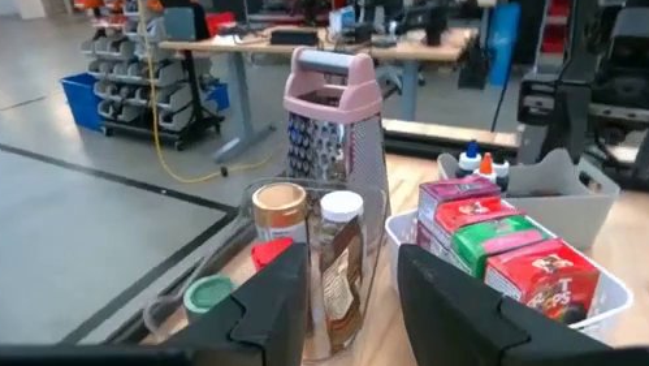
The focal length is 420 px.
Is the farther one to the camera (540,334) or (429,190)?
(429,190)

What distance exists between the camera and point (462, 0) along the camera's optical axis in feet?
6.96

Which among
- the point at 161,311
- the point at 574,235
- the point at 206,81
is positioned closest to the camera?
the point at 161,311

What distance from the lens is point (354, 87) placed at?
0.46 meters

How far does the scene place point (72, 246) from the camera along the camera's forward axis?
2072 millimetres

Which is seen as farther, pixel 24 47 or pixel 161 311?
pixel 24 47

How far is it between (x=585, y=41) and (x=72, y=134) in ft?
12.71

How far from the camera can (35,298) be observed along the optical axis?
174.1cm

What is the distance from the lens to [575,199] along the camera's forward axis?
492 millimetres

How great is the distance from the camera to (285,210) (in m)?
0.44

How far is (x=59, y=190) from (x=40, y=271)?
2.881 feet

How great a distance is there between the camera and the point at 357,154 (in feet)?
1.62

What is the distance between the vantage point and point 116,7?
115.72 inches

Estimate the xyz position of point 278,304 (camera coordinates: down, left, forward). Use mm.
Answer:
(21, 8, 72)

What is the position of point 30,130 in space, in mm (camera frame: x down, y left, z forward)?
(-455, 2570, 3612)

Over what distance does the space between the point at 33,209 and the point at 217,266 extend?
2.47 m

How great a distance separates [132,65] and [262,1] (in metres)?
2.50

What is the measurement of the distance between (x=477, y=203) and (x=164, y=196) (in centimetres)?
236.3

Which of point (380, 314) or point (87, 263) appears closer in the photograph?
point (380, 314)

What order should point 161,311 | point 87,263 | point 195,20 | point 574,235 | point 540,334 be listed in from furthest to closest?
point 195,20
point 87,263
point 574,235
point 161,311
point 540,334

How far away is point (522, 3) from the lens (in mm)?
3926

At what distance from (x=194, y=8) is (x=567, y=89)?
8.323ft

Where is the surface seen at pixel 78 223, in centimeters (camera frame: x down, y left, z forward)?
(22.0, 134.4, 225.8)
